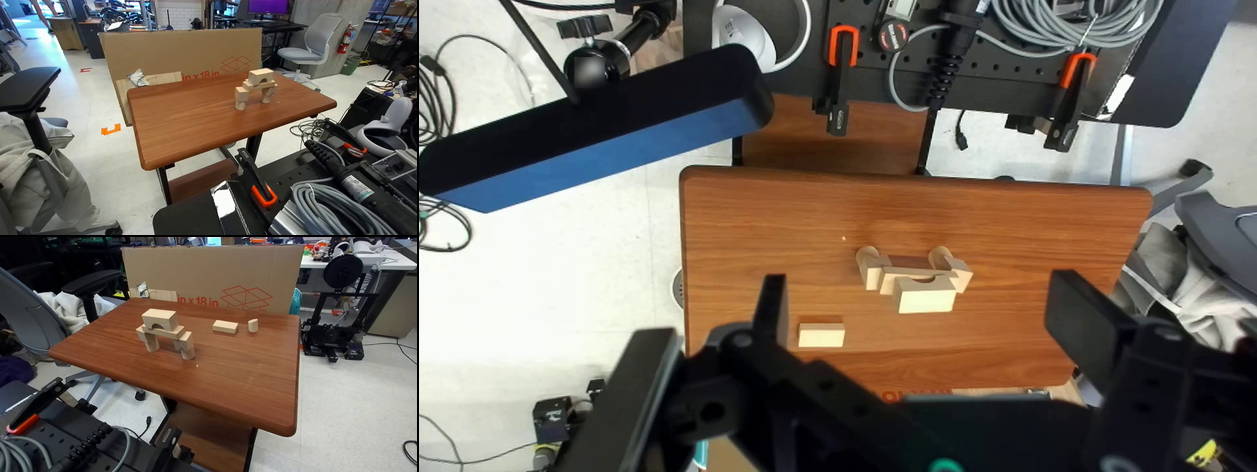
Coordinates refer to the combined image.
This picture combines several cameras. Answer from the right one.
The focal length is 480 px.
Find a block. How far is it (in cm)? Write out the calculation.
Pixel: (926, 299)
Edge pixels: (894, 295), (956, 293)
Apparent size = √((956 − 894)² + (295 − 293)²) = 62 px
Physical size ≈ 7.2 cm
Depth = focal length × physical size / apparent size = 480 × 7.2 / 62 = 55.7 cm
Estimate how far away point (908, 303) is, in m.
0.547
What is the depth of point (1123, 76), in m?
0.564
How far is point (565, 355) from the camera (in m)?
1.610
